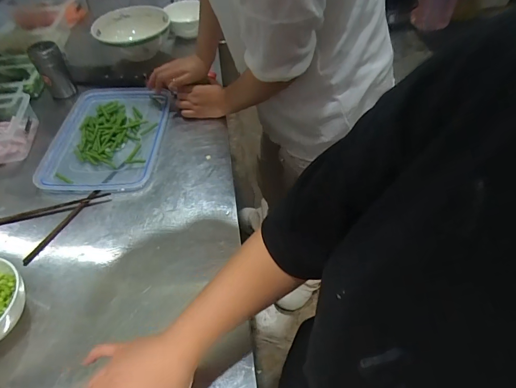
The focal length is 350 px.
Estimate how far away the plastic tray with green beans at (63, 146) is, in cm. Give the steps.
Edge pixels: (33, 183), (170, 95)
Actual span ~ 35.1 cm
Apparent span = sqrt((170 - 33)**2 + (183 - 95)**2) = 163 px
Distance = focal length * actual span / apparent span = 350 * 35.1 / 163 = 75.4 cm
